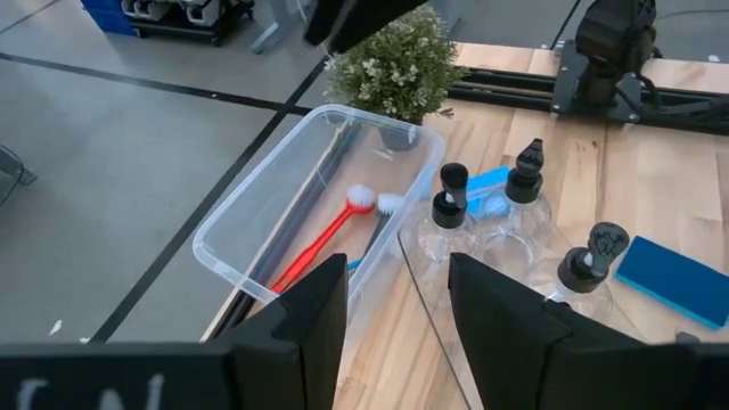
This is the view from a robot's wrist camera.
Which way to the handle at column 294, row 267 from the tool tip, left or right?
left
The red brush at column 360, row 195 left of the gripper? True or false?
true
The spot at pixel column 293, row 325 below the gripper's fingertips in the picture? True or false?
true
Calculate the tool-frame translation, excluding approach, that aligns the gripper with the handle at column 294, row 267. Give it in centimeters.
11.1 cm to the left, 19.2 cm down
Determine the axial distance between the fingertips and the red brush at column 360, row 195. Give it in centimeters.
40.9 cm
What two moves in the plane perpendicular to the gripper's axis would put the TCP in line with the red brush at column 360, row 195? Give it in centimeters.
2.2 cm to the left, 10.7 cm down
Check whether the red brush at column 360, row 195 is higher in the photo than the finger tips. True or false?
true
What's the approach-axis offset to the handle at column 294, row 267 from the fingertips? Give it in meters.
0.351 m
